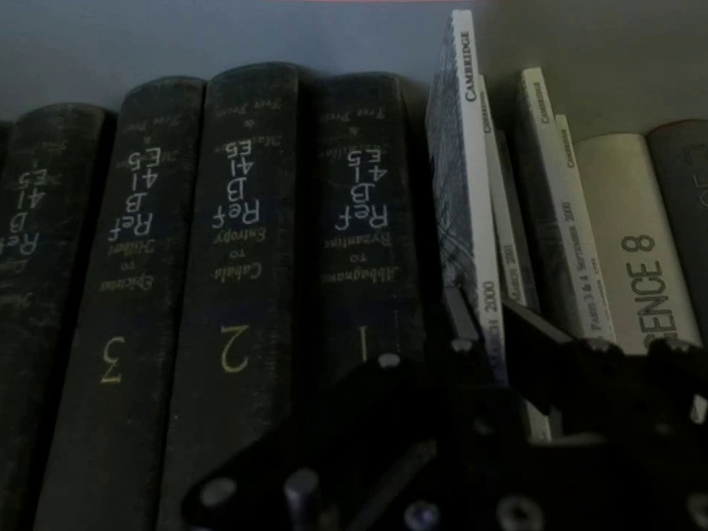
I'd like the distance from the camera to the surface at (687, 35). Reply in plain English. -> Close to 8.1 inches.
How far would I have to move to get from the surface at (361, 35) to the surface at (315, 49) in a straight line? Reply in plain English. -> Best guess: 0.8 inches.
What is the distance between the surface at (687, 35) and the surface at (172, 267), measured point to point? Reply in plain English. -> I'd say 9.2 inches.
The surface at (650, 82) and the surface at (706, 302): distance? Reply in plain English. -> About 4.2 inches apart.
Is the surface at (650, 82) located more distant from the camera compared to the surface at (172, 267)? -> yes
